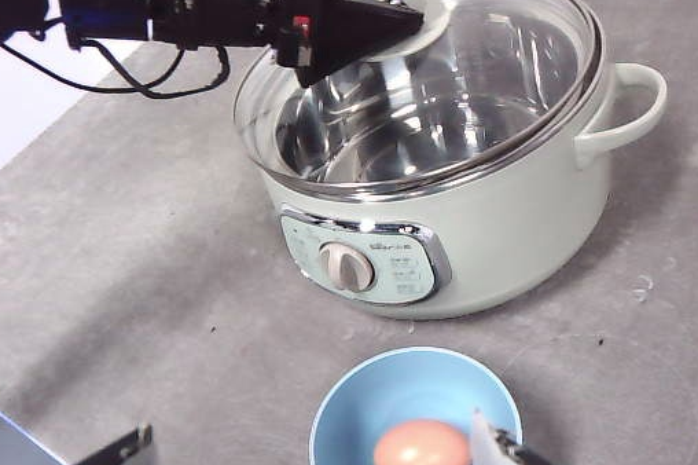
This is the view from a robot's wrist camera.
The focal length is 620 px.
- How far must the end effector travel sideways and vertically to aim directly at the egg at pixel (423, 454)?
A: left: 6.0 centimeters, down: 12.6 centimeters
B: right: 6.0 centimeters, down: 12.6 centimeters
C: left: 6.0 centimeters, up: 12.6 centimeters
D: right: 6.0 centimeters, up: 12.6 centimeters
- B: right: 6.0 centimeters, down: 12.6 centimeters
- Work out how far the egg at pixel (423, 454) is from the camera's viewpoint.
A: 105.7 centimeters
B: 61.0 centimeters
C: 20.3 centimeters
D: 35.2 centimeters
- D: 35.2 centimeters
